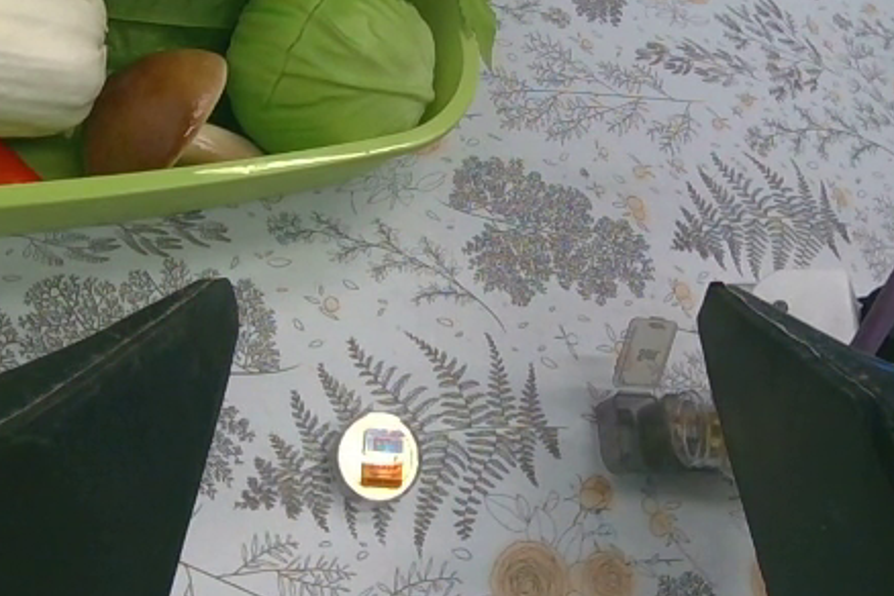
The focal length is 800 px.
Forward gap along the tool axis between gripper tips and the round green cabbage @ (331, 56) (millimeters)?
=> 183 mm
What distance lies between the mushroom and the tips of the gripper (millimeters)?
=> 222 mm
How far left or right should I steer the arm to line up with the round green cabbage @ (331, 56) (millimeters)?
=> 61 mm left
